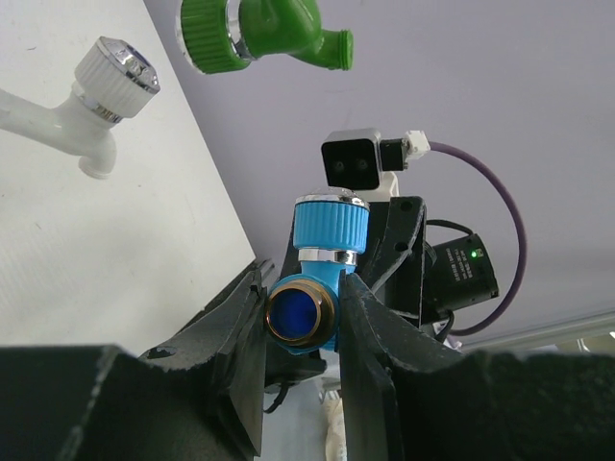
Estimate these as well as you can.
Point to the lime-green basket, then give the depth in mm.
I don't see the lime-green basket anywhere in the frame.

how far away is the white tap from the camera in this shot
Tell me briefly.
The depth of the white tap is 203 millimetres.

